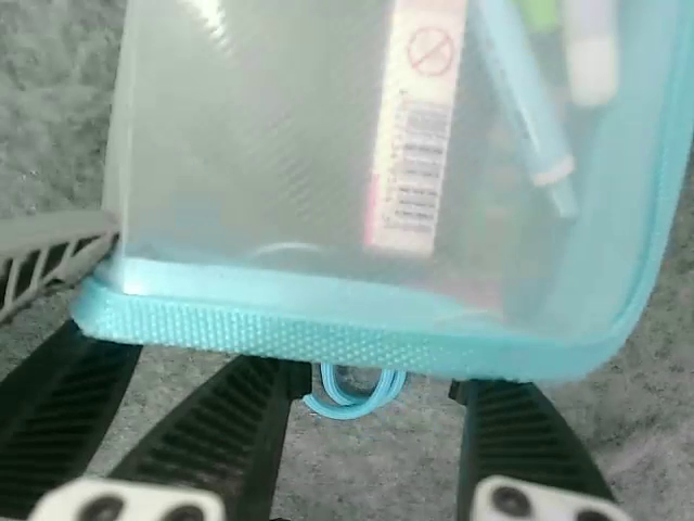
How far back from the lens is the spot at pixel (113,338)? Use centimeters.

~11.9 cm

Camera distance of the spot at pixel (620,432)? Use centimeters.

~23.1 cm

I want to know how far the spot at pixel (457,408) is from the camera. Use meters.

~0.226 m

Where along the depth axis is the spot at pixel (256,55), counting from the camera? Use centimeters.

~13.5 cm

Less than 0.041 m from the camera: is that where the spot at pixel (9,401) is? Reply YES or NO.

NO

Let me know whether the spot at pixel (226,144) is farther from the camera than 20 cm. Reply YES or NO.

NO

